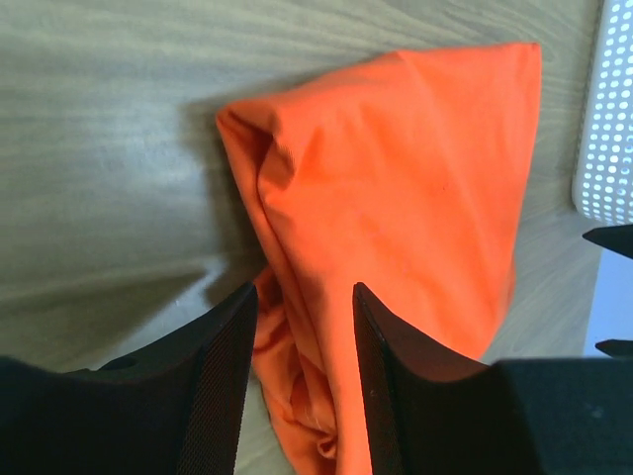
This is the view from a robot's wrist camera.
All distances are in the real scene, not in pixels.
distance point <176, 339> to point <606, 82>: 0.525 meters.
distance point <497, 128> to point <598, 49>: 0.291 meters.
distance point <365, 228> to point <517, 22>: 0.250 meters.
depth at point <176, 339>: 0.089 meters.
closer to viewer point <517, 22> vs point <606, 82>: Point <517, 22>.
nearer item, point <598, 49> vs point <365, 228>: Point <365, 228>.
